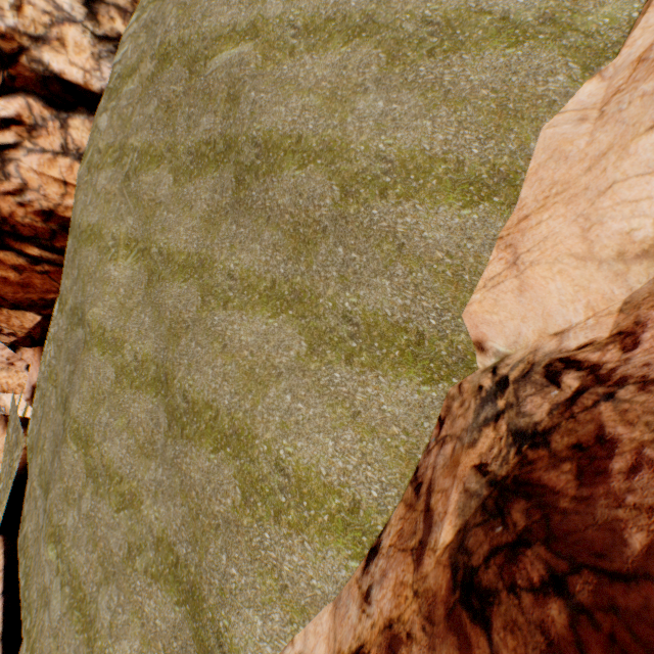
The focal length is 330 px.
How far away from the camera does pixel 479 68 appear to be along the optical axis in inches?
237

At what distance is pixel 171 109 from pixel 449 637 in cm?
1363

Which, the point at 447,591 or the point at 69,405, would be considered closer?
the point at 447,591

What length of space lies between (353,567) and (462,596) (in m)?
2.58

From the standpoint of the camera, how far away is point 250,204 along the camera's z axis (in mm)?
7910

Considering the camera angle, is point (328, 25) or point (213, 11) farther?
point (213, 11)

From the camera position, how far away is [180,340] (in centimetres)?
823

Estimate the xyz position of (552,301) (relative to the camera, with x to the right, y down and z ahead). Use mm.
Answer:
(3235, -359, 4695)

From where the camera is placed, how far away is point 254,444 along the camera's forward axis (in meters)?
6.23

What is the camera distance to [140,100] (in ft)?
38.3

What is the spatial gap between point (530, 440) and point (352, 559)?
3.38 metres

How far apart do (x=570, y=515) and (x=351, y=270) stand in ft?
16.0

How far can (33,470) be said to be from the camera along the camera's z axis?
14586mm

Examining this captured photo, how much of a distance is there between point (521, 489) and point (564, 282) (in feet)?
9.73

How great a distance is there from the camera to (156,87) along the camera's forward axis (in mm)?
10906

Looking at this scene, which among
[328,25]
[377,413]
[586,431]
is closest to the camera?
[586,431]

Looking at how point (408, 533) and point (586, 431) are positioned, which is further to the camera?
point (408, 533)

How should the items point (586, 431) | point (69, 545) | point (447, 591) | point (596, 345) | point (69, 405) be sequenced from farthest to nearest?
1. point (69, 405)
2. point (69, 545)
3. point (596, 345)
4. point (447, 591)
5. point (586, 431)

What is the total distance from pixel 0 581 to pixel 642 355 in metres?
29.4

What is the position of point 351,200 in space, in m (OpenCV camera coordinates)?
(0.47, -2.48, 6.41)

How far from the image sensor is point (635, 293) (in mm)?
4035

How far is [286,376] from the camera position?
253 inches

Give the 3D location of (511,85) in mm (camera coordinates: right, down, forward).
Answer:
(3248, -4255, 5758)
